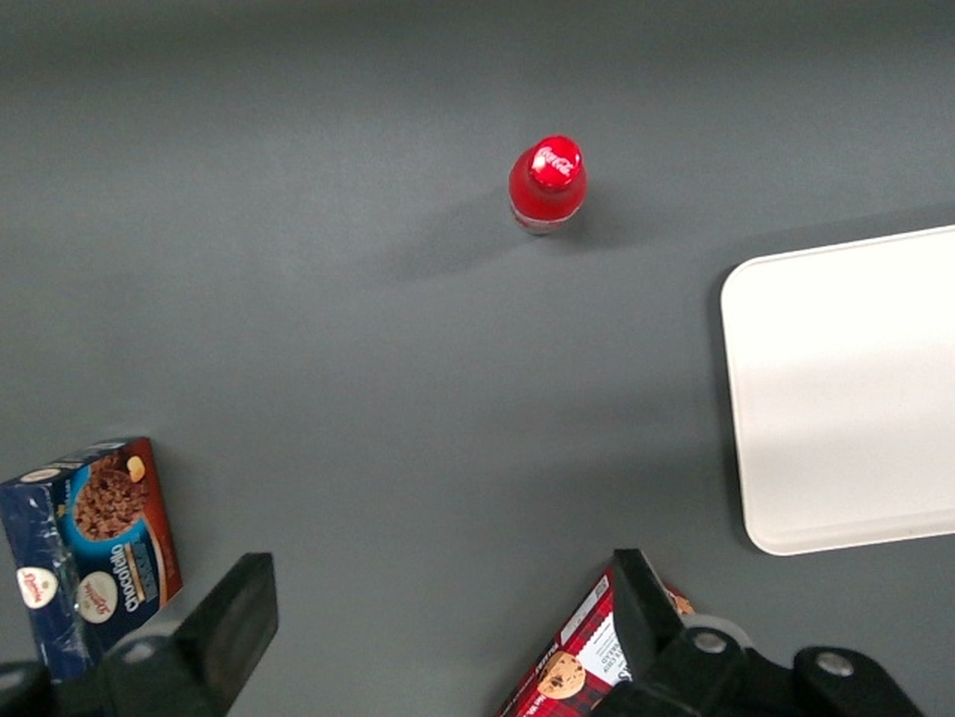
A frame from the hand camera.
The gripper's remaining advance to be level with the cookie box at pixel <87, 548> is 28 centimeters.
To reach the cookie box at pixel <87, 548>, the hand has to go left.
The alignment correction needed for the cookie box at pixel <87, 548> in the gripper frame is 30 centimeters left and 14 centimeters down.
